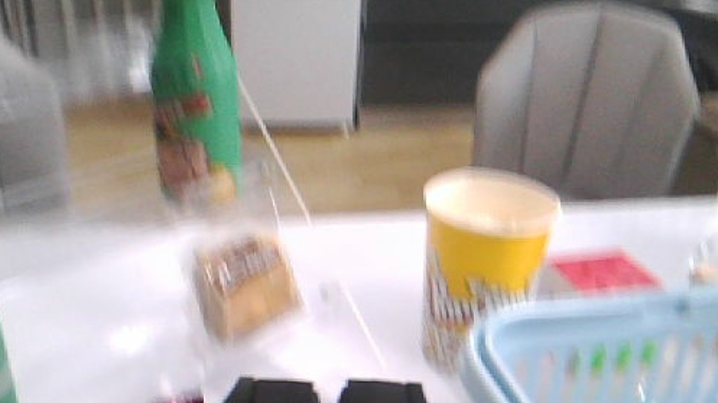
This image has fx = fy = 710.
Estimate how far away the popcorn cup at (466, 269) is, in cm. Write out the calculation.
True span ≈ 9.7 cm
Edge pixels: (427, 269), (538, 270)
Span in pixels = √((538 − 427)² + (270 − 269)²) = 111 px
Distance from the camera = focal length × true span ÷ span in pixels = 710 × 9.7 ÷ 111 = 62.0 cm
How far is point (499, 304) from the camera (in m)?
0.628
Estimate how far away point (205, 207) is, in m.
0.550
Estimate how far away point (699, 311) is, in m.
0.487
